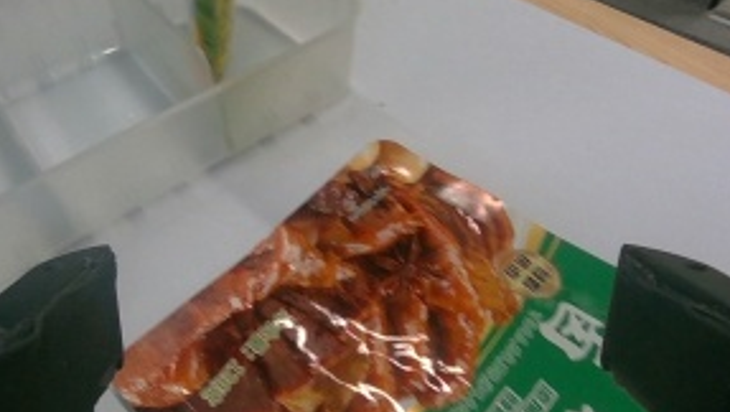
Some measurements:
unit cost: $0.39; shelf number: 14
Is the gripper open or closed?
It's open.
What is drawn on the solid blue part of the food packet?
That part is green, not blue.
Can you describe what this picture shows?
A food packet with a picture of glazed brown meat and a green section lies on a white surface between two black gripper fingers, with a translucent plastic bin behind it.
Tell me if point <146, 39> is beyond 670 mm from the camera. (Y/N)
N
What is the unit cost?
The unit cost is $0.39.
